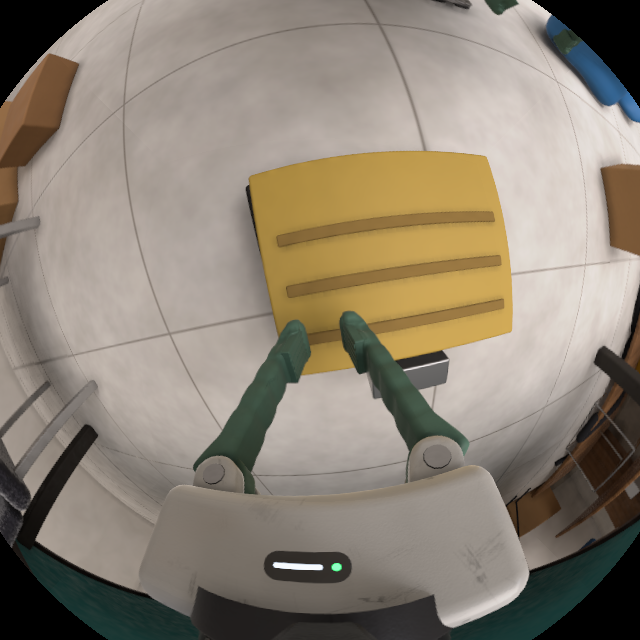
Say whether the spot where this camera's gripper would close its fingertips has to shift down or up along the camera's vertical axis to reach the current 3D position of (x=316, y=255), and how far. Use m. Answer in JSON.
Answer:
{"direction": "up", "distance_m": 0.073}

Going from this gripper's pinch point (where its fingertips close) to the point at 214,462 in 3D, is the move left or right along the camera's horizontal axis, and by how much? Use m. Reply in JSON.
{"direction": "left", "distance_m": 0.043}

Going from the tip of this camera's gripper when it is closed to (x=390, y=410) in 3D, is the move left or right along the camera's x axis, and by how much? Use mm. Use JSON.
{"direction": "right", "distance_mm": 31}

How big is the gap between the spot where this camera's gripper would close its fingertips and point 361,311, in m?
0.062

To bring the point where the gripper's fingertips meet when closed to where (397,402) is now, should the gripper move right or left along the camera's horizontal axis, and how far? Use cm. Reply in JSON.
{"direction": "right", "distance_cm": 2.9}

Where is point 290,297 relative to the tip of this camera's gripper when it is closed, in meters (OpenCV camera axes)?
(-0.032, -0.033, 0.043)

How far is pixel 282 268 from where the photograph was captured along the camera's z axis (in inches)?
8.55

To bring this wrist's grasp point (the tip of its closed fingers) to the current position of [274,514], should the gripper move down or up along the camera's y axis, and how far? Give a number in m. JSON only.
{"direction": "down", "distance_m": 0.037}

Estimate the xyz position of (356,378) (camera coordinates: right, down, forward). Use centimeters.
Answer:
(6.7, 10.8, 41.4)

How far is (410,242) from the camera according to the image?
0.205 meters

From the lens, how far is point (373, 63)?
19.1cm

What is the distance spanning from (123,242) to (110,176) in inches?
5.78

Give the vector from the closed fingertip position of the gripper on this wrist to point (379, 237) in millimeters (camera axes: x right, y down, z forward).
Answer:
(53, -90, 30)

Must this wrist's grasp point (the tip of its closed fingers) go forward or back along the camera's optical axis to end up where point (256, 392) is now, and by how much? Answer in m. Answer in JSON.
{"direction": "back", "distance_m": 0.067}

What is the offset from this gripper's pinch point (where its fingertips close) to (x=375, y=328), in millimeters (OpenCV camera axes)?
(50, -3, 44)

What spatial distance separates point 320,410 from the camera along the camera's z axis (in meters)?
0.449

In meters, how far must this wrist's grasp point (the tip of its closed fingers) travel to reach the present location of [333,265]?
0.074

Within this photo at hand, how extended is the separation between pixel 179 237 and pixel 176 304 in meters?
0.120

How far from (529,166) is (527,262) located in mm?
194

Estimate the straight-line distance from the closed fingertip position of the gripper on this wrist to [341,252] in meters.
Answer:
0.085
